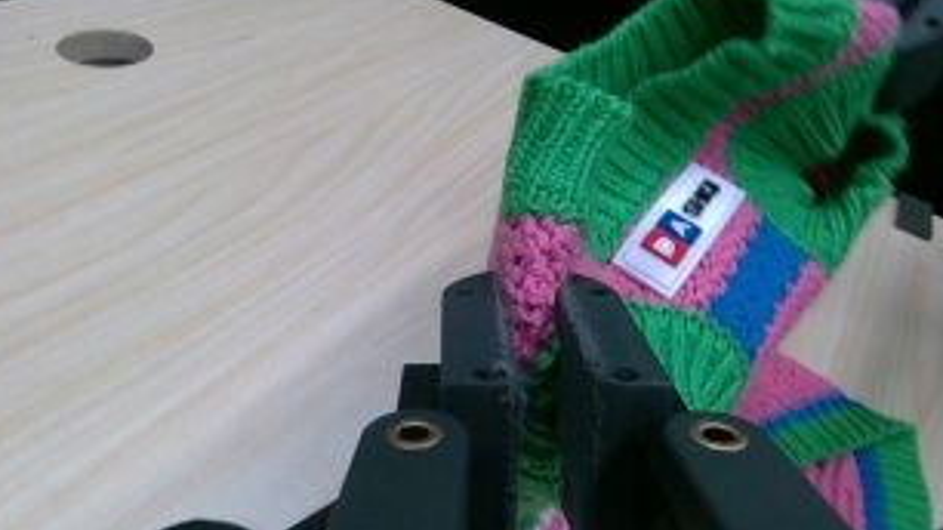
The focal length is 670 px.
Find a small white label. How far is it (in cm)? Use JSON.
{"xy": [679, 229], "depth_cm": 12.7}
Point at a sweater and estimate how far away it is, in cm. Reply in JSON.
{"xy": [719, 226], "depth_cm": 13.1}
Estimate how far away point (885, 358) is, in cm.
30.2
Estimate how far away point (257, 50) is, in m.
0.41
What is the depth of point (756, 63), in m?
0.12
